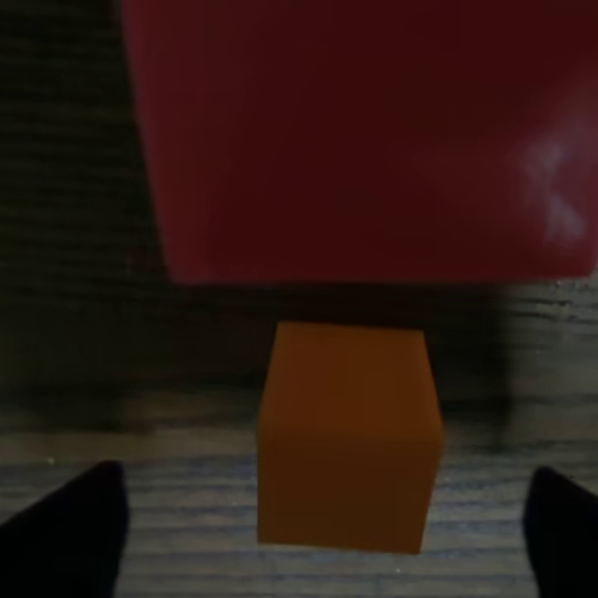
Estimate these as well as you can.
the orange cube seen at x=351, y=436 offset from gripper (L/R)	5 mm right
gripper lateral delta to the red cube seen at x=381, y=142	7 mm right
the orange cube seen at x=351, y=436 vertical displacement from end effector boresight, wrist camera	27 mm up
